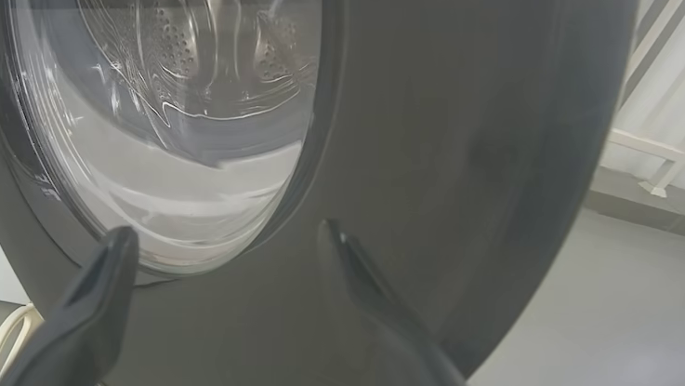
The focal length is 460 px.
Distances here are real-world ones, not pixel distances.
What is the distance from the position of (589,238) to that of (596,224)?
0.122m

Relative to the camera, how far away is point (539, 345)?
0.944m

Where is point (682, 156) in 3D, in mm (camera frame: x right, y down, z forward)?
(983, -112, 1543)

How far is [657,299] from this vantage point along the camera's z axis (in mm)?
1262

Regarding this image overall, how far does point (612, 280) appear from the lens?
124.9cm

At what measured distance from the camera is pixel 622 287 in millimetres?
1241

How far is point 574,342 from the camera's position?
39.13 inches

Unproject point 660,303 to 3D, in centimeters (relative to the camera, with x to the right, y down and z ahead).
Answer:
(72.6, 25.3, 124.2)

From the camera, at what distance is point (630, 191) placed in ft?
5.195

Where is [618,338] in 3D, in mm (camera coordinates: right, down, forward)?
(540, 286, 1060)

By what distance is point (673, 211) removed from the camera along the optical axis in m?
1.531

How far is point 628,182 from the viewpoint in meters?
1.634

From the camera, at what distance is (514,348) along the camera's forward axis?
90.1 cm
